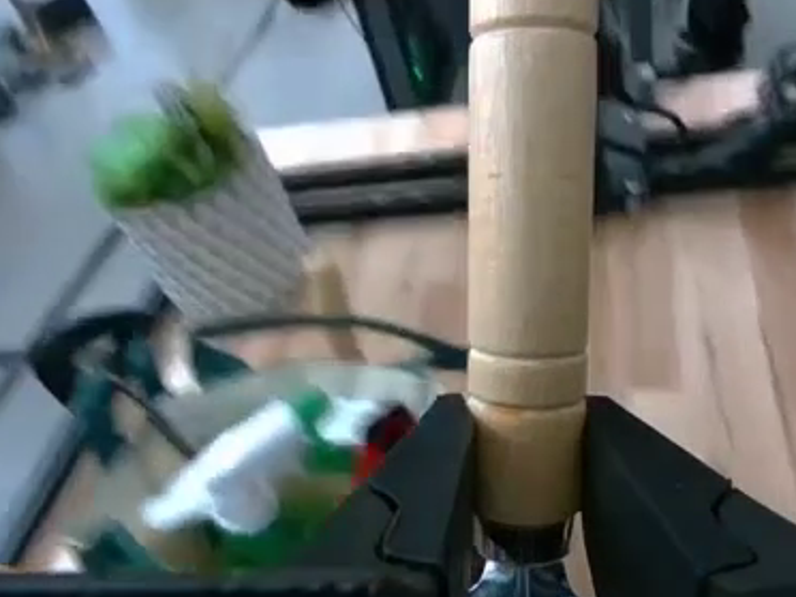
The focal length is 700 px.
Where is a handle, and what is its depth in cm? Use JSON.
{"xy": [531, 1], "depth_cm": 9.0}
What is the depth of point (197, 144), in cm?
52.8
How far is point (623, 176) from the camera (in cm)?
58.3
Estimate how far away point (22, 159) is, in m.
3.071
